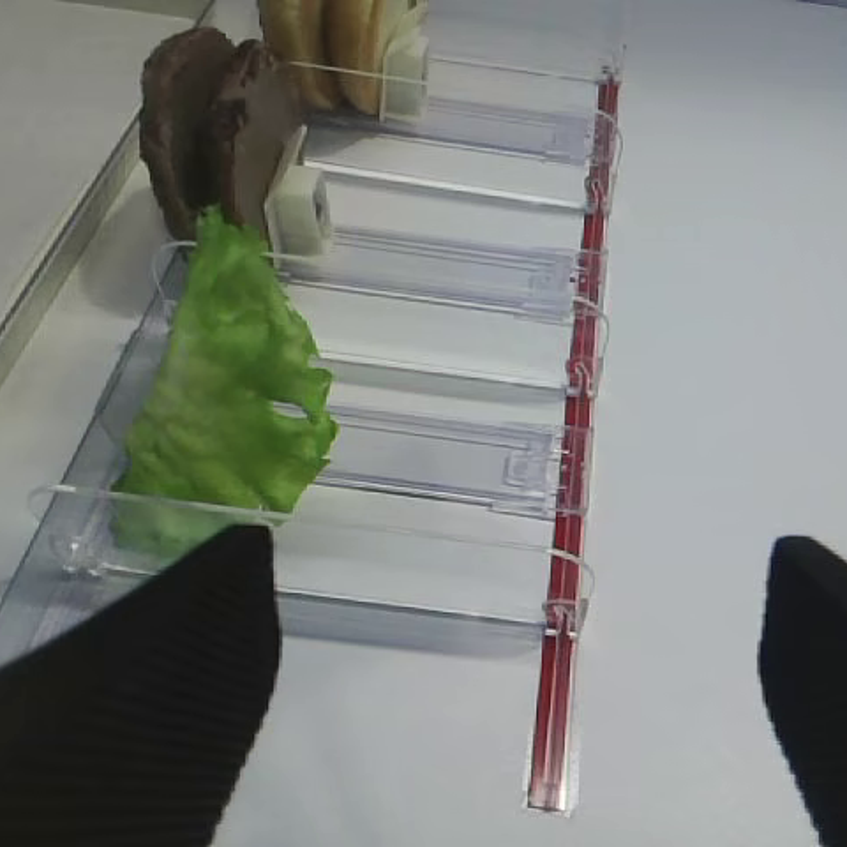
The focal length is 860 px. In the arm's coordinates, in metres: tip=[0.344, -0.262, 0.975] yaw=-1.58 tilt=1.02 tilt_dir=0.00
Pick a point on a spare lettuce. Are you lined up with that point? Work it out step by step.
Spare lettuce: pixel (219, 397)
Going straight down, the gripper lands at: (526, 826)
Gap right in the picture ≈ -0.099 m
Gap up in the picture ≈ 0.111 m
Picture right, in the arm's axes = (cos(yaw), sin(yaw)) = (cos(-1.58), sin(-1.58)) = (-0.009, -1.000)
Picture up, in the arm's axes = (-sin(yaw), cos(yaw)) = (1.000, -0.009)
Move = gap right · picture right + gap up · picture up = -0.099 · (-0.009, -1.000) + 0.111 · (1.000, -0.009) = (0.112, 0.098) m
New position = tip + move = (0.344, -0.262) + (0.112, 0.098) = (0.456, -0.164) m
Length of the move = √(0.112² + 0.098²) = 0.149 m
Lined up (within 0.02 m)? 0.149 ≥ 0.02, so no
